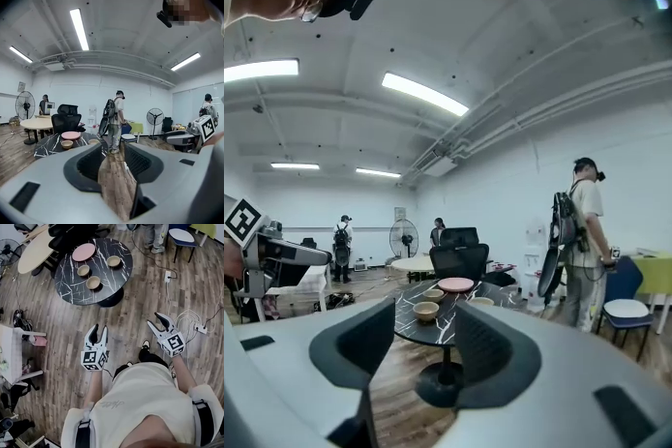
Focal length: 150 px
* **the table near (444,319) camera distance:** 0.57 m
* **depth reading for the spot at pixel (480,251):** 1.26 m
* **the spot at pixel (544,234) depth from viewpoint:** 2.19 m
